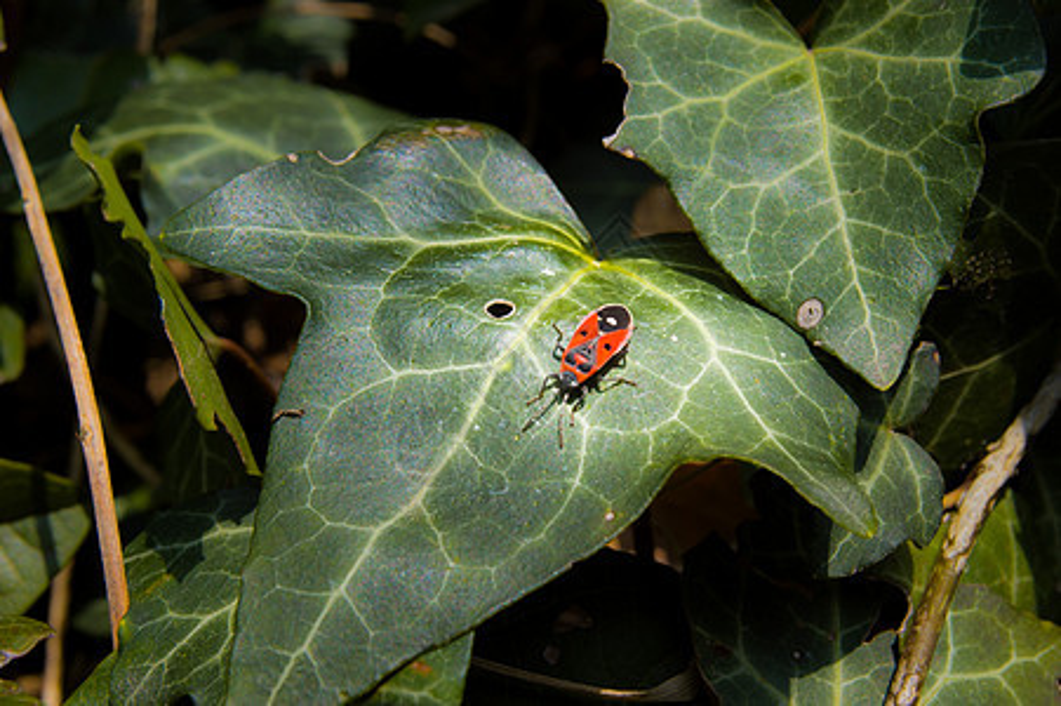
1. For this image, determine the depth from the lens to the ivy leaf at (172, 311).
Depth: 0.128 metres.
